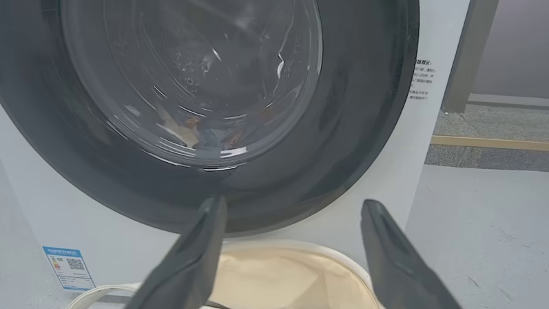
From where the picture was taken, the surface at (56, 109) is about 0.430 meters away.
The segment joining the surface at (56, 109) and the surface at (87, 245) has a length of 0.248 meters.
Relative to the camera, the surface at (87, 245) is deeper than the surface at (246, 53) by 0.116 meters.
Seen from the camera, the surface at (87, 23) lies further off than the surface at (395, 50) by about 0.086 meters.
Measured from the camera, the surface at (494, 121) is 1.230 meters away.
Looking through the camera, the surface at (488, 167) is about 1.152 meters away.
